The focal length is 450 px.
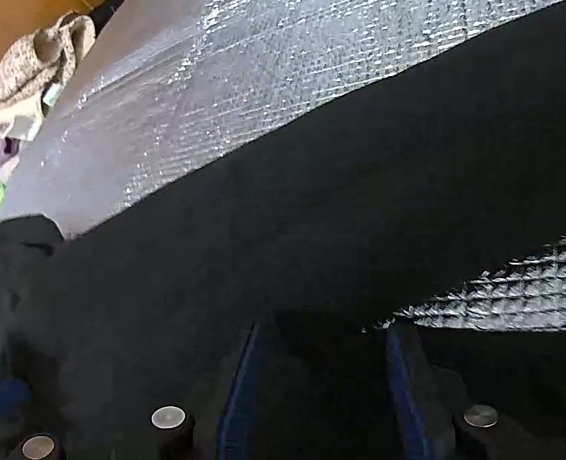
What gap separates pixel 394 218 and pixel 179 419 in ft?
0.278

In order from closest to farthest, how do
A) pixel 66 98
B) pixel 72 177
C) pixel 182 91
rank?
pixel 182 91 < pixel 72 177 < pixel 66 98

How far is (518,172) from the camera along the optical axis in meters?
0.115

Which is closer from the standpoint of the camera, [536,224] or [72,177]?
[536,224]

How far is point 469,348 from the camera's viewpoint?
11.3 centimetres

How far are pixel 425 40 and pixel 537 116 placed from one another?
0.274 feet

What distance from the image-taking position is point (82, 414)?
0.189 metres

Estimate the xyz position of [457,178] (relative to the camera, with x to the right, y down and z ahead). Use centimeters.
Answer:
(5.1, -1.5, 12.4)

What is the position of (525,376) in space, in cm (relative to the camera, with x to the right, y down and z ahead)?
(6.2, 3.9, 9.9)

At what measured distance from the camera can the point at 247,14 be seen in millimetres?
303

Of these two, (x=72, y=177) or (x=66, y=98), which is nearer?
(x=72, y=177)

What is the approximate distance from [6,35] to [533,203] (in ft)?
5.170

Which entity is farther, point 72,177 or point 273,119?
point 72,177

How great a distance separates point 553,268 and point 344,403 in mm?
73

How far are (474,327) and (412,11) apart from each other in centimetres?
15.5

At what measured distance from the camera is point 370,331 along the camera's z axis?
136mm

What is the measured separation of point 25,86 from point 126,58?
663mm

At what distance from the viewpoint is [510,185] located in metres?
0.116

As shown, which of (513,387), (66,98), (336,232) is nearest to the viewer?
(513,387)

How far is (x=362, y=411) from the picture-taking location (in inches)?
4.88

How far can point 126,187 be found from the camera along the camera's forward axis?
287 mm

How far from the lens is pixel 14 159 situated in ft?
3.283

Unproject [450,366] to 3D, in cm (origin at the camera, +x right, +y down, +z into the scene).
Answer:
(4.6, 3.8, 11.4)
